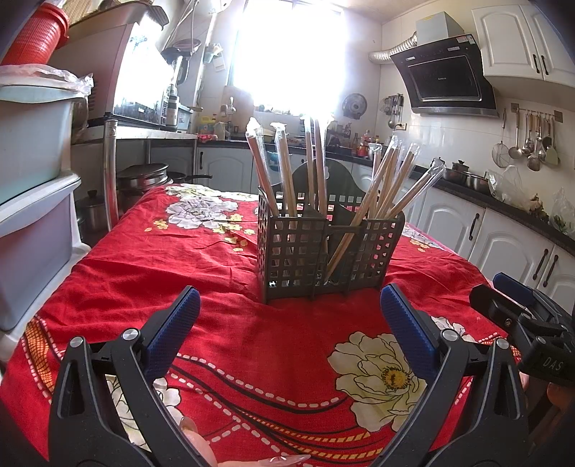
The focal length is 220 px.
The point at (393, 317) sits 9.1 cm from the camera.
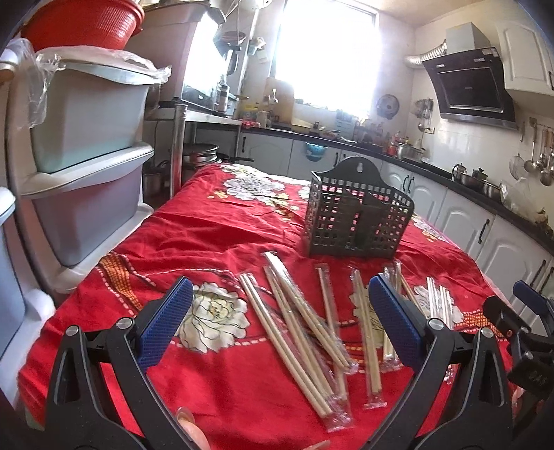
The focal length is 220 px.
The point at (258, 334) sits 19.0 cm from the camera.
